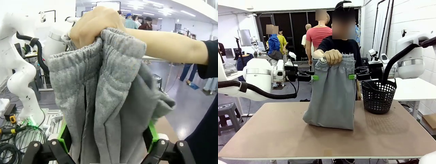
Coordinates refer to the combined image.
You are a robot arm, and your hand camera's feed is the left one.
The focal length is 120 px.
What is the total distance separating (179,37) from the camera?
0.911ft

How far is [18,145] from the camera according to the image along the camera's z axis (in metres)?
0.551

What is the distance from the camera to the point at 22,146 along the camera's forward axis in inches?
21.90

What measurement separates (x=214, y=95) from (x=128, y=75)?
3.634 m

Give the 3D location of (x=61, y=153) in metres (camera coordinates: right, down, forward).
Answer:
(-0.035, 0.050, 0.077)

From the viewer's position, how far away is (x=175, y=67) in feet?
13.036

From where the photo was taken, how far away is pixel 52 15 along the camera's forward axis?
198.9 cm

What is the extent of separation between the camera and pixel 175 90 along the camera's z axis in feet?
8.598

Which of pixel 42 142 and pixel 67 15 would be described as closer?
pixel 42 142

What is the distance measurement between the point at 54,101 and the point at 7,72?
1.885m

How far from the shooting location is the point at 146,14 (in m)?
4.905

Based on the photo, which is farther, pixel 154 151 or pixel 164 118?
pixel 164 118

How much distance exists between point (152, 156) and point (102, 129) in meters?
0.045

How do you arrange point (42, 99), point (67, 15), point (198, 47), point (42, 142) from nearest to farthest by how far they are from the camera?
point (198, 47) < point (42, 142) < point (42, 99) < point (67, 15)

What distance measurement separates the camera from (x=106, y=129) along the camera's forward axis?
97mm

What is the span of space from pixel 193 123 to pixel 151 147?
7.269ft

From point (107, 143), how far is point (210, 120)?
0.513 m

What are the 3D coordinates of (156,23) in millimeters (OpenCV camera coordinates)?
(2282, -2932, 5094)

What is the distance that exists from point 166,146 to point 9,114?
997 millimetres

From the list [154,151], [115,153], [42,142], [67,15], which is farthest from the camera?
[67,15]

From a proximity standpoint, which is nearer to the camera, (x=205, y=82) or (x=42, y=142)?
(x=42, y=142)

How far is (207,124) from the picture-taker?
39.0 centimetres

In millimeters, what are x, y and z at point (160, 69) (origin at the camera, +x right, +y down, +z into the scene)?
(1661, -522, 3754)
